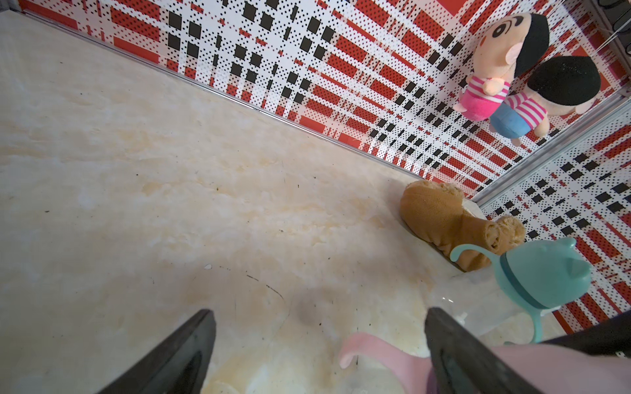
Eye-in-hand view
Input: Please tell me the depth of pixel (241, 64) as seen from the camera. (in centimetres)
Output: 45.0
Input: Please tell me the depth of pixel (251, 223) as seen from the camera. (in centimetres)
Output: 28.8
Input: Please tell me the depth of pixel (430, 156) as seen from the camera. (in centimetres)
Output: 69.1
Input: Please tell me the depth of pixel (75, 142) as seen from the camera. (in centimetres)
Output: 24.5
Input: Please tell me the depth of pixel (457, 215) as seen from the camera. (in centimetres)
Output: 40.7
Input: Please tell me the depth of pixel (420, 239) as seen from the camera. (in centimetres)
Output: 45.7
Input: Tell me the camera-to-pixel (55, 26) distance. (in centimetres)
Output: 35.8
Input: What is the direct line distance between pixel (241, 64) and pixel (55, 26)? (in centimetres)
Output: 28.4
